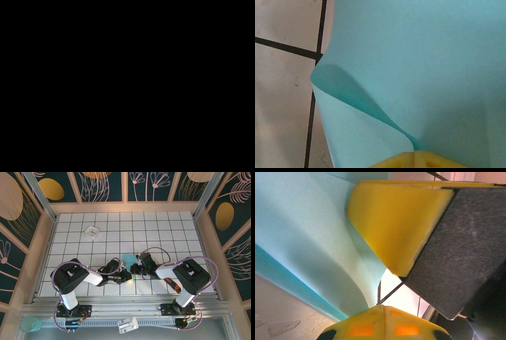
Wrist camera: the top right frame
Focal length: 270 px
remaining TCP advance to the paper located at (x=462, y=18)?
0.017 m

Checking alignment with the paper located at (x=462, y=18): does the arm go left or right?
Right

